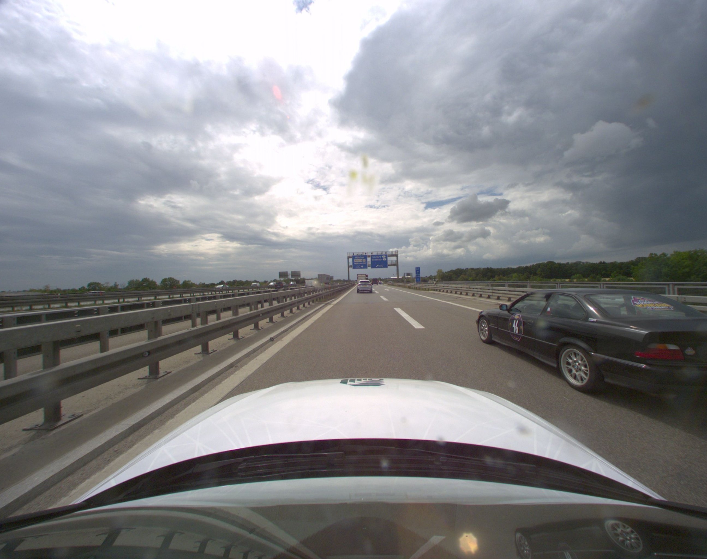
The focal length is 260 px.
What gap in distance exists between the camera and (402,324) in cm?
894

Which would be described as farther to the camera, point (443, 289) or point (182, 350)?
point (443, 289)

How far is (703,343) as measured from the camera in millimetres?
2314

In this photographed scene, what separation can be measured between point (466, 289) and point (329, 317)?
1524 centimetres

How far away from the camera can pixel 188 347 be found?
432 centimetres

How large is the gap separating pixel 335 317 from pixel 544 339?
7732 mm

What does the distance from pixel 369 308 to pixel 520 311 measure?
9.84 m

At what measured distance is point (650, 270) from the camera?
79.3 m

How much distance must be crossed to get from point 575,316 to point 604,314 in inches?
12.6

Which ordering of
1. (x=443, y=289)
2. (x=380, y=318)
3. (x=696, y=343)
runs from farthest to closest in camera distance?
1. (x=443, y=289)
2. (x=380, y=318)
3. (x=696, y=343)

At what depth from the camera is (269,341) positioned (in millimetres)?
6604

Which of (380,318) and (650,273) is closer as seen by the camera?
(380,318)

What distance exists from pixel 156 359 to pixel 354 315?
26.9 feet

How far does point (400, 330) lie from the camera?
779 cm

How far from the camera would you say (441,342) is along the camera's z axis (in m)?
6.13

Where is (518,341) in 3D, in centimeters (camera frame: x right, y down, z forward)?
(295, 115, 488)

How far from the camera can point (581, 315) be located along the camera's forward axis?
3571mm

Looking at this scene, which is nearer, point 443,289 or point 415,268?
point 443,289

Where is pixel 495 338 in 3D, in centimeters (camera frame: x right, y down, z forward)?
(297, 129, 574)

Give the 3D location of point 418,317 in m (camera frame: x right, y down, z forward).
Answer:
(2.40, 1.55, 10.56)

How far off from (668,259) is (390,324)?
4554 inches

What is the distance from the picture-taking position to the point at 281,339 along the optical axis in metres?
6.89

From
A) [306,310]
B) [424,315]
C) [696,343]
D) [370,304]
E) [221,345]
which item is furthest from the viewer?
[370,304]
